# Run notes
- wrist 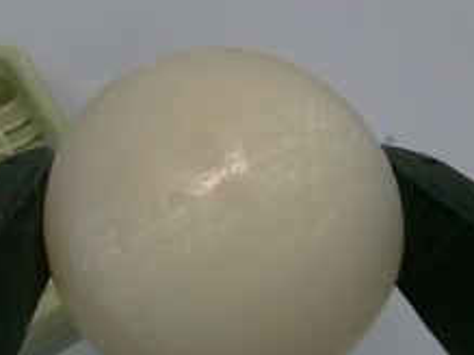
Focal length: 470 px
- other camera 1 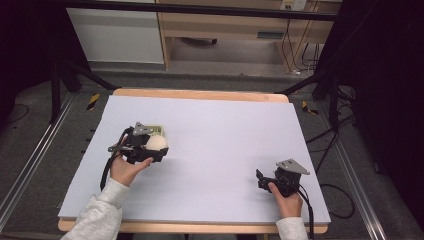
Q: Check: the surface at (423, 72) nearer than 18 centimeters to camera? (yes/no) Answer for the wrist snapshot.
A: no
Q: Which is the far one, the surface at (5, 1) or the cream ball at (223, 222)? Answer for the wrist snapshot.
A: My answer is the surface at (5, 1).
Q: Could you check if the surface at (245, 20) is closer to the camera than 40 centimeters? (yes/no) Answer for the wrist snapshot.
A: yes
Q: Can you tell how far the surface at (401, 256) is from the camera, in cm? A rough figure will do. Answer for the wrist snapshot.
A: Around 9 centimeters.
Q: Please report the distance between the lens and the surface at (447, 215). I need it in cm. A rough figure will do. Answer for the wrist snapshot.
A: Roughly 8 centimeters from the viewpoint.
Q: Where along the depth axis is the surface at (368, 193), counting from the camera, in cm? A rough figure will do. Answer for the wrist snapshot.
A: That's 8 centimeters.
